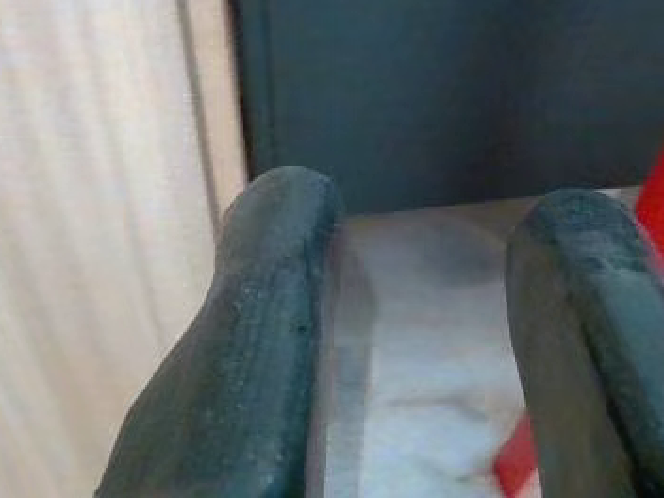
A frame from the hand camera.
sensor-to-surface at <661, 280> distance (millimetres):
76
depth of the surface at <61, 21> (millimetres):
309
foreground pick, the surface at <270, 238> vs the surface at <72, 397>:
surface at <270, 238>
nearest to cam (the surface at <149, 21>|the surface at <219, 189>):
surface at <149, 21>
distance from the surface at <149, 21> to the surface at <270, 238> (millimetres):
259
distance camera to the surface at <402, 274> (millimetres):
898
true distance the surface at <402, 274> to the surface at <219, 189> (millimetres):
536
